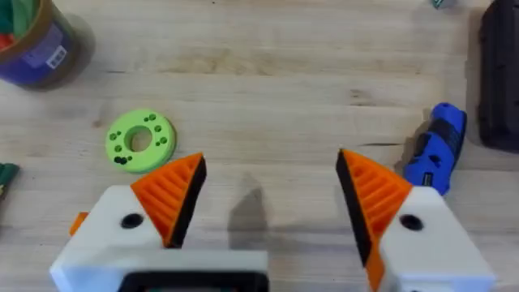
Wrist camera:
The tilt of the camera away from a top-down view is 16 deg.
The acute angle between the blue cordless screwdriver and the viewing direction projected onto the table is 33 deg.
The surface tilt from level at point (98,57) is 0 deg.
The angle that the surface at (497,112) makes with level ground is 86 deg.
